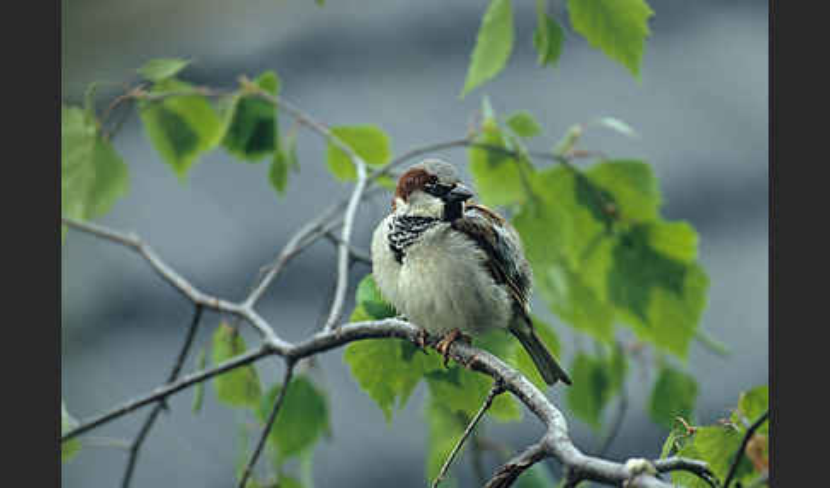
Q: check: width of the green leaf seen at (87, 168) < 8 centimetres?
1) No 2) Yes
A: 2)
Q: check: width of the sparrow seen at (455, 265) < 15 centimetres?
1) Yes 2) No
A: 1)
Q: Find the true width of the bare branch seen at (178, 278).
A: 0.7 centimetres
Q: I want the one farther from the camera, the tree branch seen at (169, 389) or the green leaf seen at (87, 168).
1) the tree branch 2) the green leaf
A: 2)
Q: How long is the green leaf seen at (87, 168), measured along its longest visible side?
1) 6.1 centimetres 2) 12.6 centimetres
A: 1)
